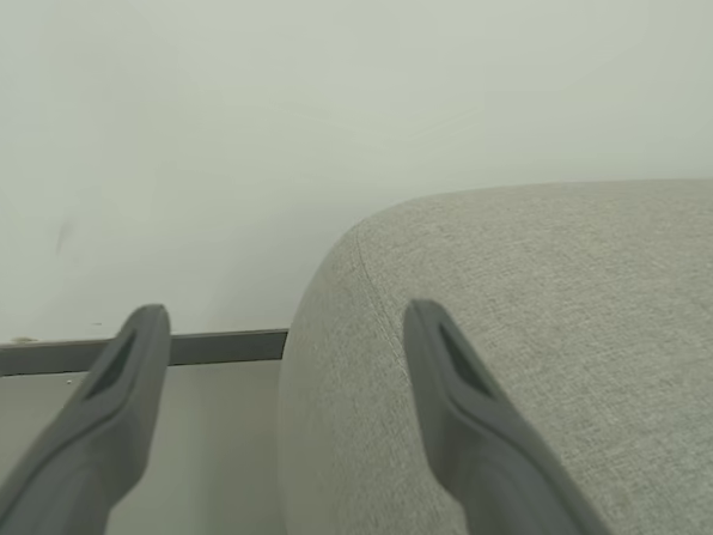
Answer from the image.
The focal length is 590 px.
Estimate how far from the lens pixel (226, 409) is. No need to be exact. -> 0.65 m
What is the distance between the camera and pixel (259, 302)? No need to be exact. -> 0.68 m
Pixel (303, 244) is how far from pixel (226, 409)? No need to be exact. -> 0.21 m
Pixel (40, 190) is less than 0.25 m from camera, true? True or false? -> false
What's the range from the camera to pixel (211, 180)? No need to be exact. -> 0.60 m
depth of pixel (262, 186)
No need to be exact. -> 0.61 m
